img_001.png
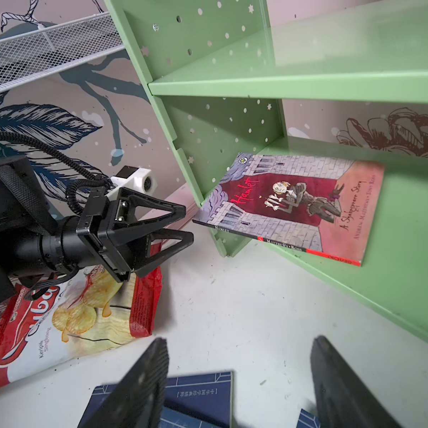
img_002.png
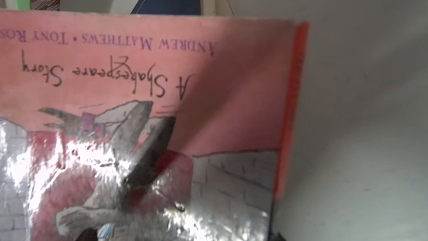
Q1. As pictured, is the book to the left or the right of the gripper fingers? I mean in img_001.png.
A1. Right.

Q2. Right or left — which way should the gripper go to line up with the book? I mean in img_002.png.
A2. Left.

